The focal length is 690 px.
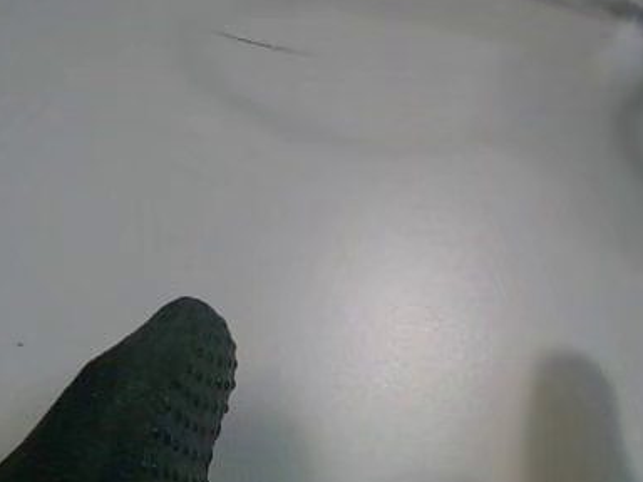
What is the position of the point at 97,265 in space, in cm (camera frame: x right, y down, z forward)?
(-4.6, 0.5, 14.6)

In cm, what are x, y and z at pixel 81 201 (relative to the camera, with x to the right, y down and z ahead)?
(-5.4, -0.9, 16.1)

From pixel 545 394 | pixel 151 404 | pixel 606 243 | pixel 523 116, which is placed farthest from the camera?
pixel 523 116

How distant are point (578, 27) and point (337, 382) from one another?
0.489 ft

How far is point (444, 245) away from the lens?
147 millimetres

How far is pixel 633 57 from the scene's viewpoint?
0.20 metres

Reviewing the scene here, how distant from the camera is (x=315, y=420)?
11.9cm

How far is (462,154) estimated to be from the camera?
0.17 metres

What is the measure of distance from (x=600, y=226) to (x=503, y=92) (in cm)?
5.5

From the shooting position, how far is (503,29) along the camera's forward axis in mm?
211

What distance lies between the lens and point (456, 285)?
0.14 m

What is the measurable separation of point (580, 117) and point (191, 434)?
0.14 meters

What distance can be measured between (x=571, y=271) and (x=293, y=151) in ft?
0.24

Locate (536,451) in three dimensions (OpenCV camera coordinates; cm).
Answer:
(3.7, 3.6, 11.3)

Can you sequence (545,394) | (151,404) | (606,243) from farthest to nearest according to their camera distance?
(606,243) → (545,394) → (151,404)

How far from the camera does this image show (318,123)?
17.9 cm

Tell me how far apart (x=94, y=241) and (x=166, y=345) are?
3.02 inches

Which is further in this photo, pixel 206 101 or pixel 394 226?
pixel 206 101

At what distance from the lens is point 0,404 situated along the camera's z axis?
125 millimetres

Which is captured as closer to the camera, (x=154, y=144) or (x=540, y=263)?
(x=540, y=263)

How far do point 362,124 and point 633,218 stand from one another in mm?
71

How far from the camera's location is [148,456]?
0.230 ft

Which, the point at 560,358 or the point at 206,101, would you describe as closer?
the point at 560,358
